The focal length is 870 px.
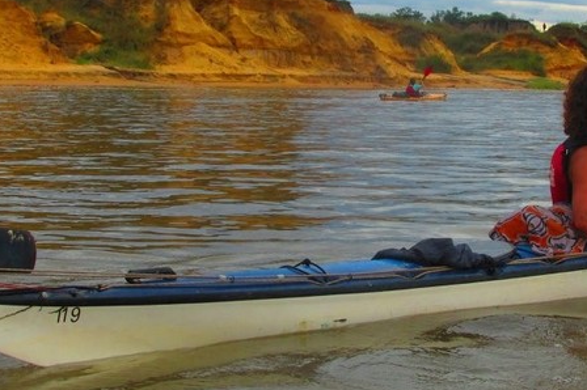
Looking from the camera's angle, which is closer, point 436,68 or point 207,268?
point 207,268

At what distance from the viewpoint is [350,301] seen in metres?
3.70

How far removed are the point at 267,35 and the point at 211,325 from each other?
3622cm

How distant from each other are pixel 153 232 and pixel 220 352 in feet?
8.28

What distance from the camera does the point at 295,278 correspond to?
3.58 meters

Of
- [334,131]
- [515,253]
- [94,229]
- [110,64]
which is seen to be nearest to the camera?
[515,253]

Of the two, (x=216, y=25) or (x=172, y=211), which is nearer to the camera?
(x=172, y=211)

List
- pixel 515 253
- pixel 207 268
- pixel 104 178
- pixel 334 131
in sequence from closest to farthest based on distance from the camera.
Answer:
1. pixel 515 253
2. pixel 207 268
3. pixel 104 178
4. pixel 334 131

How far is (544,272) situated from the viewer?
410 cm

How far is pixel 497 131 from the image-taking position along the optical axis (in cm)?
1622

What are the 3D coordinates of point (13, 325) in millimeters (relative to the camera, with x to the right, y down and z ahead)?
(-947, 444, 3125)

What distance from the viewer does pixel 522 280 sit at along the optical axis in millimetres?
4061

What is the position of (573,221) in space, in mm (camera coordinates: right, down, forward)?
(1369, 133, 4145)

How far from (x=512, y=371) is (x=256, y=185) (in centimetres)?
511

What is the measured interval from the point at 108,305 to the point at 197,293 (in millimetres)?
324

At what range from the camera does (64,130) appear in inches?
531

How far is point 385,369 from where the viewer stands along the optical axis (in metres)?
3.40

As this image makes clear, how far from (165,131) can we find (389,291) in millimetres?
10393

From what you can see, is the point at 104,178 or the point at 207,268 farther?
the point at 104,178

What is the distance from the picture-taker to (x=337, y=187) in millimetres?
8205

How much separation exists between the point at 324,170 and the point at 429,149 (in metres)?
3.18

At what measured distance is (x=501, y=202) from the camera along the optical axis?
7.49 metres

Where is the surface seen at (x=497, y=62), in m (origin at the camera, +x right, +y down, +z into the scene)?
(13.15, -8.61, 55.02)
